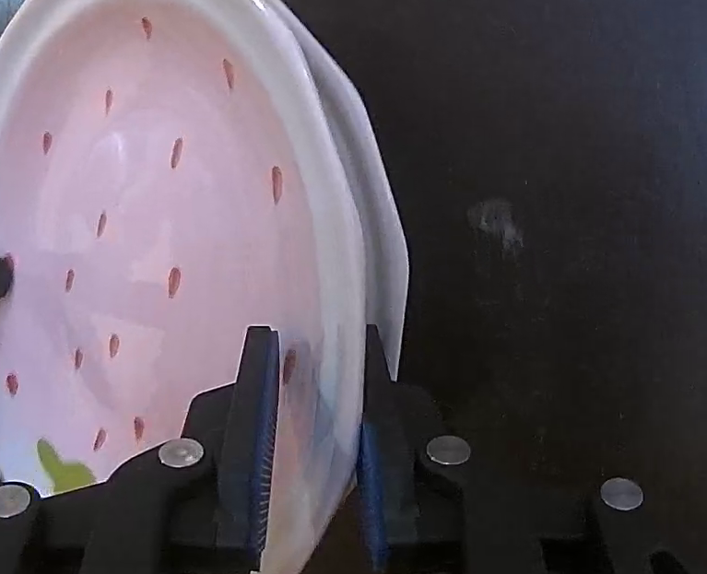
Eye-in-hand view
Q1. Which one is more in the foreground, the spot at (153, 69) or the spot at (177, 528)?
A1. the spot at (177, 528)

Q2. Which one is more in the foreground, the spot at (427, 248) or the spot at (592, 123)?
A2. the spot at (592, 123)

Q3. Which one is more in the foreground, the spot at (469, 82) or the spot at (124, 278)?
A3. the spot at (469, 82)

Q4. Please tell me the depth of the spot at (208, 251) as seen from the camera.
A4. approximately 15.8 centimeters

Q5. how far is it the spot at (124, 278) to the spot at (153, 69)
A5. approximately 6.8 centimeters

